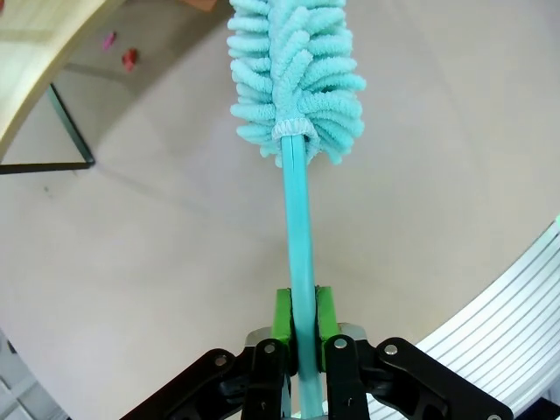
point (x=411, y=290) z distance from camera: 32.0 cm
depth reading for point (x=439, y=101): 28.8 cm
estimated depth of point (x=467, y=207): 30.2 cm
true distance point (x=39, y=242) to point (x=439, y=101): 52.5 cm
